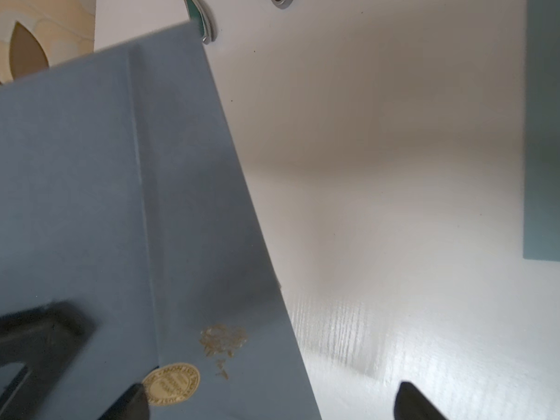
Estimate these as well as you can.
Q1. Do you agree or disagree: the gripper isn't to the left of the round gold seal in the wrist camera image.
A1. Agree

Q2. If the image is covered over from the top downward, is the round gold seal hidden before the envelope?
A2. No

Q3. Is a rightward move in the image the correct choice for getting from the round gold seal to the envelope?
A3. No

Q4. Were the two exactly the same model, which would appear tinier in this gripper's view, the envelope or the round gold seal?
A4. The round gold seal

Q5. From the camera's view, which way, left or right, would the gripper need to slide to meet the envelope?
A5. Left

